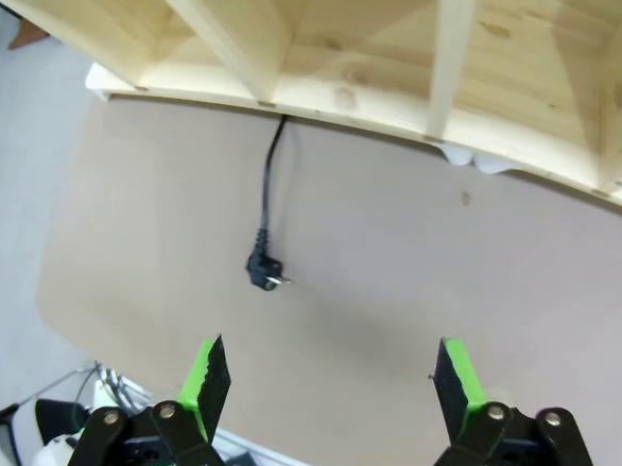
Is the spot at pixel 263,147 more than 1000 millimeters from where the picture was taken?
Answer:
No
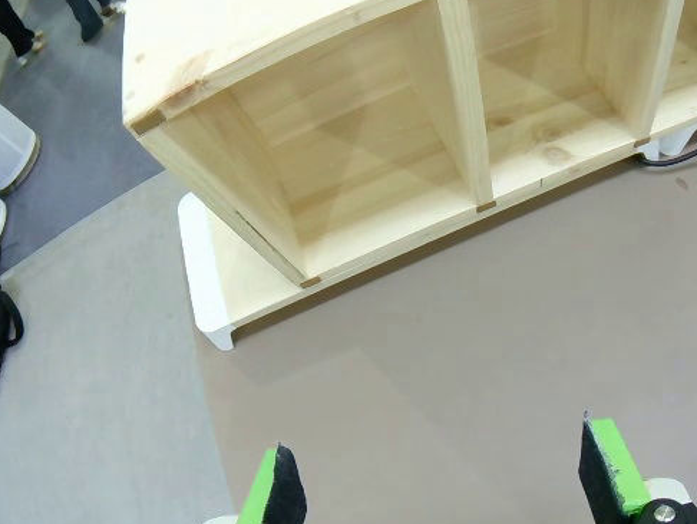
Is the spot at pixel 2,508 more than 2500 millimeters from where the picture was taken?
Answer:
No
